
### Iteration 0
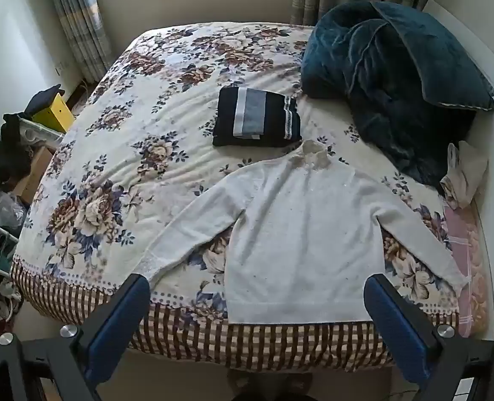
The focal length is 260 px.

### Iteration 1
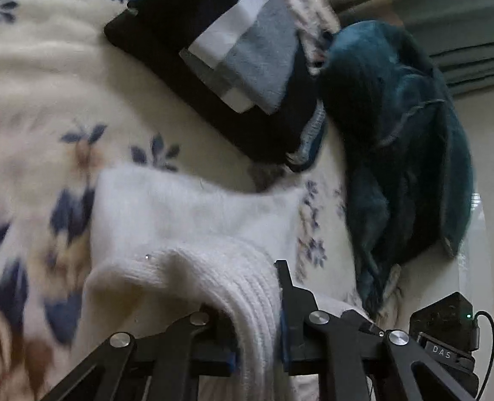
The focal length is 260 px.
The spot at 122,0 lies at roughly 8 inches from the camera.
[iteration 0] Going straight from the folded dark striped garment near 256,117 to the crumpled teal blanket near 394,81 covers 23 inches.
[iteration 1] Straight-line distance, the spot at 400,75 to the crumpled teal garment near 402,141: 8 inches.
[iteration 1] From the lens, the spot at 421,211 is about 25 inches away.
